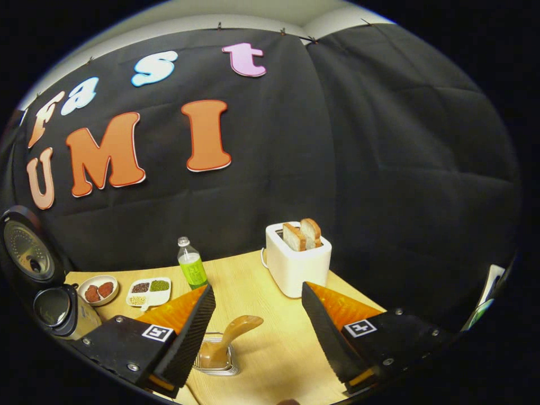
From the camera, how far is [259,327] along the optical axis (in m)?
0.320

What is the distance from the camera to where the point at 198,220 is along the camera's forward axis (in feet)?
2.120

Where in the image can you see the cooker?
[55,306]

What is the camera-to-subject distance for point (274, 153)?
697mm

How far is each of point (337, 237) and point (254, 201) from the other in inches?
18.28

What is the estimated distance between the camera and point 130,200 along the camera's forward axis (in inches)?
20.47

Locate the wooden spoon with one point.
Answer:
[230,337]

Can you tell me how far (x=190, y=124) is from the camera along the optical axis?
54.9 centimetres

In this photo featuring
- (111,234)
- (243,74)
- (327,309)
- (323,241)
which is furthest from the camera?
(243,74)

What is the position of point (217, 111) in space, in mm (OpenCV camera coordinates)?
(-185, -388, 574)

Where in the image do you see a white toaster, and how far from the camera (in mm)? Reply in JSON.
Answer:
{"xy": [295, 264], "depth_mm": 380}

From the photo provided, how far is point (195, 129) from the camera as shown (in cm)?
56.0

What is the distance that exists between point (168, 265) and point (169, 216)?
0.251 metres

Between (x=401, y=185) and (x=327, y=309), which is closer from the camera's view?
(x=327, y=309)

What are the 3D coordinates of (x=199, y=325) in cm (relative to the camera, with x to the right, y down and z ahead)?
(-4.5, 9.5, 8.8)

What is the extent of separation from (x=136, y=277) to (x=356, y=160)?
1.060m

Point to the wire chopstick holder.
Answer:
(216, 360)

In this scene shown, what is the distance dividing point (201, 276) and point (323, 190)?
0.658 meters

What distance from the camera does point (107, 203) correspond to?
478 millimetres

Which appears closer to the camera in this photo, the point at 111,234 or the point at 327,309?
the point at 327,309

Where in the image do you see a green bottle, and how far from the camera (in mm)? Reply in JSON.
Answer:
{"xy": [190, 270], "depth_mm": 422}

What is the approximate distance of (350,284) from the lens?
77.6 centimetres
